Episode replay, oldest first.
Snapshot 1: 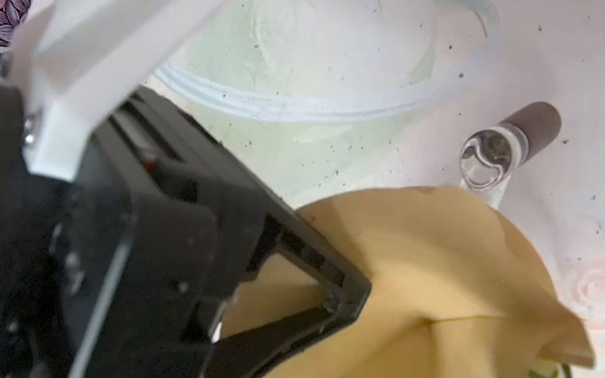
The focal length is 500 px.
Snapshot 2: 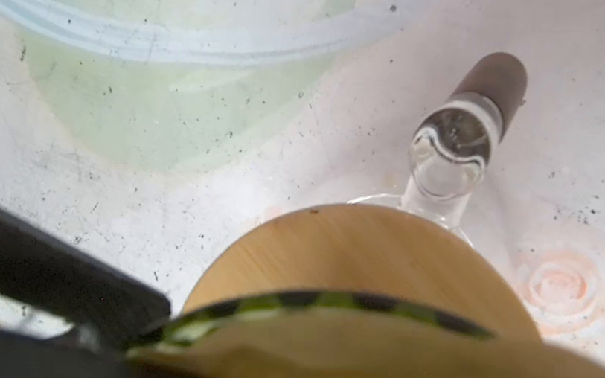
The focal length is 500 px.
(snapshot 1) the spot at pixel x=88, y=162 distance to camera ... 85 millimetres
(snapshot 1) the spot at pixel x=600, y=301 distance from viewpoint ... 263 millimetres
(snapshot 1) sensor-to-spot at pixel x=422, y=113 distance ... 321 millimetres
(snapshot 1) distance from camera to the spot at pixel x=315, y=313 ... 149 millimetres
